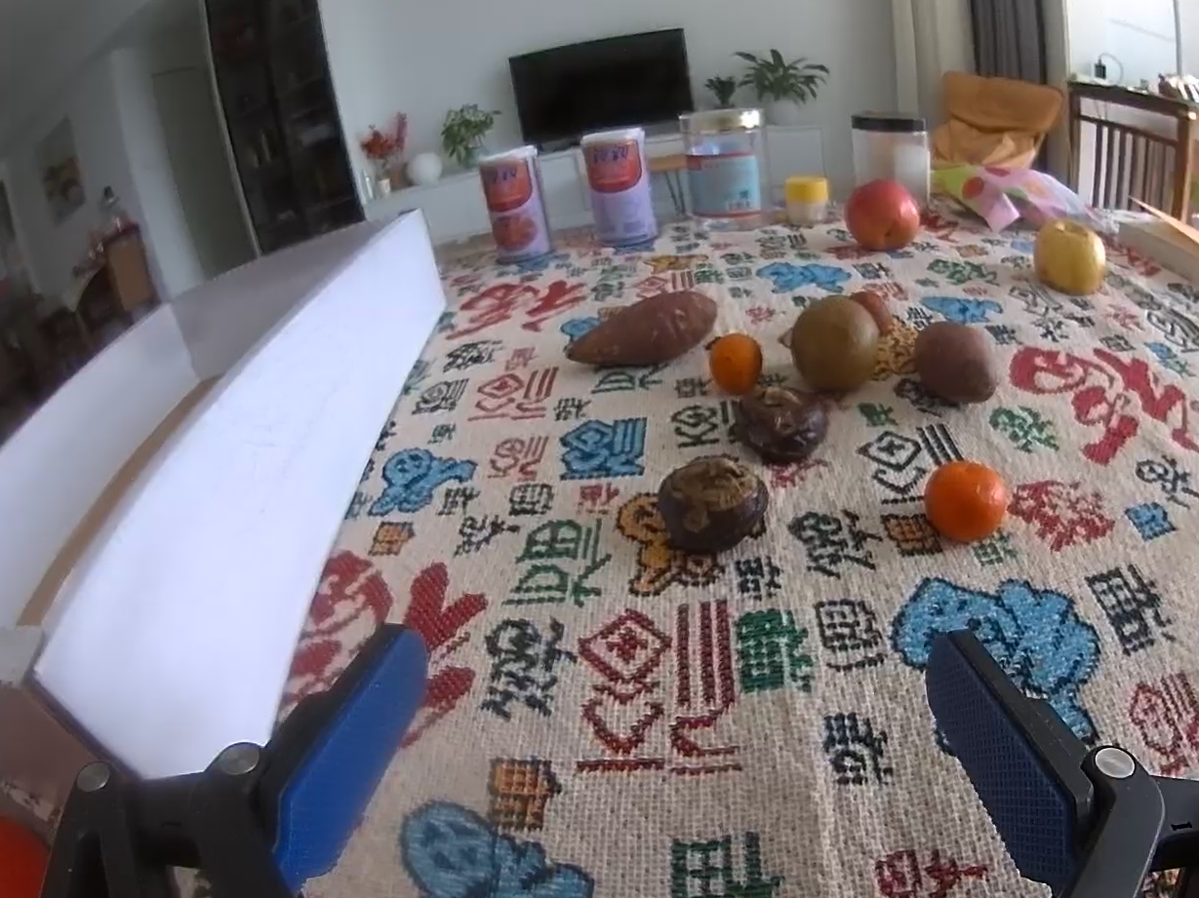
If the red apple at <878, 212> should be pushed toward the sweet potato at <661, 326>, do the fingers go on its left or right side in the camera image? -> right
If you listed the objects in the order a Hebrew reader scans a line, which comes first, the sweet potato or the red apple? -> the red apple
If this photo were placed immediately to the left of another photo, would the green-brown round fruit at <835, 334> be closer to the join than to this photo's outer edge? -> yes
Subtracting the camera distance of the green-brown round fruit at <835, 334> from that of the red apple, is the result negative or positive? -> positive
